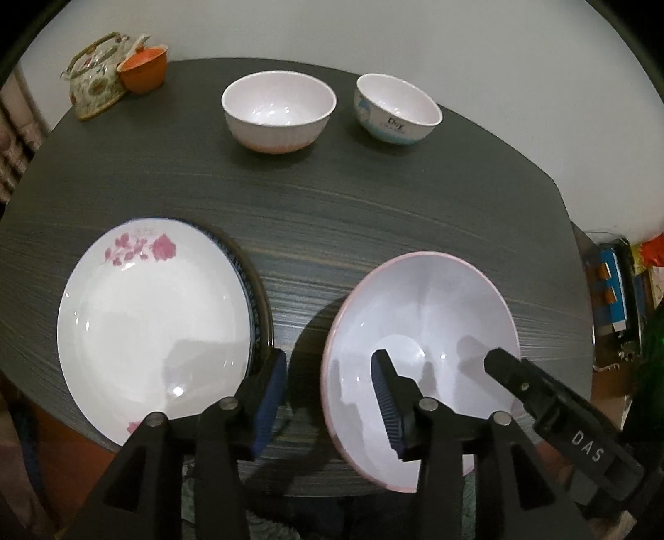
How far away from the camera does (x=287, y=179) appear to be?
25.3 centimetres

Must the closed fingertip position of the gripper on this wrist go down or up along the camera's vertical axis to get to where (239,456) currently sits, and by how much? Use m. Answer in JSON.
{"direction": "down", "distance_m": 0.021}

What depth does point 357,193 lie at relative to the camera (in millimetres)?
268

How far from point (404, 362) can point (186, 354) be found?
17.4cm

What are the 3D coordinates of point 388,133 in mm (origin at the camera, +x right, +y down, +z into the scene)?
(73, -185, 270)

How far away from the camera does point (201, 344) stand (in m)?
0.173

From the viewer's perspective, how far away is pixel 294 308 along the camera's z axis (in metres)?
0.213

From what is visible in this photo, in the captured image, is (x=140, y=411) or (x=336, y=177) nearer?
(x=140, y=411)

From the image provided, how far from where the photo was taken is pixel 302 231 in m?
0.238

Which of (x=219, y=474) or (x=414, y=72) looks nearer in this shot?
(x=219, y=474)

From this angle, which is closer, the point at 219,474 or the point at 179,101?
the point at 219,474

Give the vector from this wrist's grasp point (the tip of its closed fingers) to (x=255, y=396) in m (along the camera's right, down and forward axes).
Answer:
(-0.027, 0.006, -0.046)

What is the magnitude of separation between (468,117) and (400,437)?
1.946ft

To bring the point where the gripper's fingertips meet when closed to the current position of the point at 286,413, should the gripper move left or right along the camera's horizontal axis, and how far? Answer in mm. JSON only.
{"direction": "left", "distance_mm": 34}

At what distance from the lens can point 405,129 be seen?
259 millimetres

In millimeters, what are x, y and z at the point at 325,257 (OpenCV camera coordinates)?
(-3, -25, 234)

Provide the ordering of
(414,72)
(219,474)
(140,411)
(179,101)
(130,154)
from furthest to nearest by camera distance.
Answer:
1. (414,72)
2. (179,101)
3. (130,154)
4. (140,411)
5. (219,474)

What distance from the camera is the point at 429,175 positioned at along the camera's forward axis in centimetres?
30.8

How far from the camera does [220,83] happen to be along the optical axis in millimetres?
289

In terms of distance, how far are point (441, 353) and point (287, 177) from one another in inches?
9.01

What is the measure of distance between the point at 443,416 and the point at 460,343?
0.148 m

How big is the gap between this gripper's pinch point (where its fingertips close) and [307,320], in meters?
0.085

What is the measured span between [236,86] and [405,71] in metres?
0.327

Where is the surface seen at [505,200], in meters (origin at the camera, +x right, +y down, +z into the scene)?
(0.303, -0.144, 0.348)

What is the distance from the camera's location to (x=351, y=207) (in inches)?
10.23

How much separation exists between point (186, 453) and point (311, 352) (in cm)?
14.7

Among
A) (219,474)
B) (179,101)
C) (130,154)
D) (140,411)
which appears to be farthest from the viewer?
(179,101)
